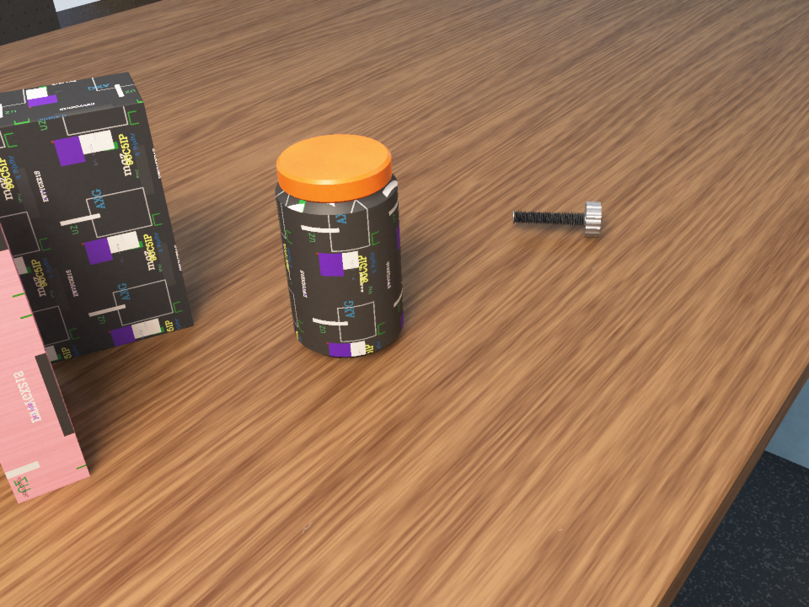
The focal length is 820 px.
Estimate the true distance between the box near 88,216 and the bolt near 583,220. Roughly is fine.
37cm

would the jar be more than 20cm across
no

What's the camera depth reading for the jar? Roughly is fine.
49cm

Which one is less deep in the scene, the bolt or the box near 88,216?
the box

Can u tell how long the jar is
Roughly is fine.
14cm

